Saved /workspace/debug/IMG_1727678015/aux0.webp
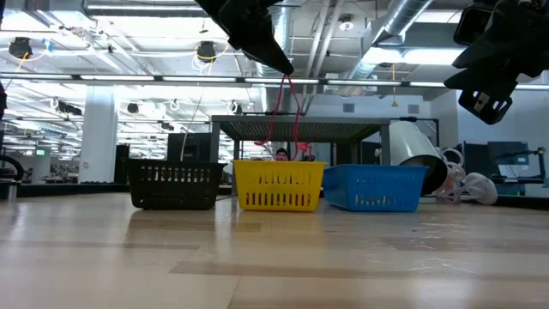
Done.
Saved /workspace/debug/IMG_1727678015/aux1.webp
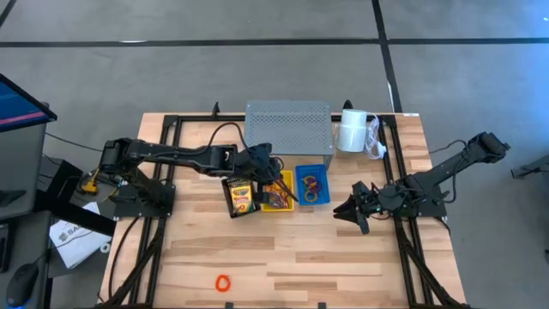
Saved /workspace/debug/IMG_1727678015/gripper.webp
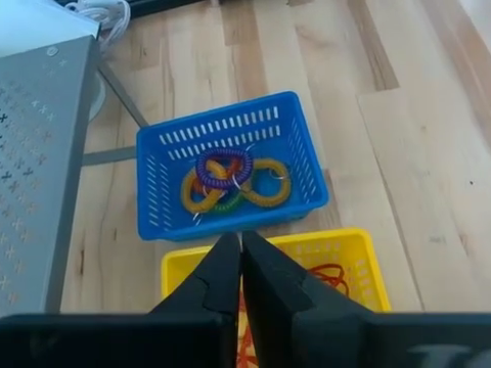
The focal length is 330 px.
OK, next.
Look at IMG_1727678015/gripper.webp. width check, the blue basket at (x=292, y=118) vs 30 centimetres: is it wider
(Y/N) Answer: N
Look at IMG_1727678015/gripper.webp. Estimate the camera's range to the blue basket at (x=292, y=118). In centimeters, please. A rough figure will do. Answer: The blue basket at (x=292, y=118) sits about 31 centimetres away.
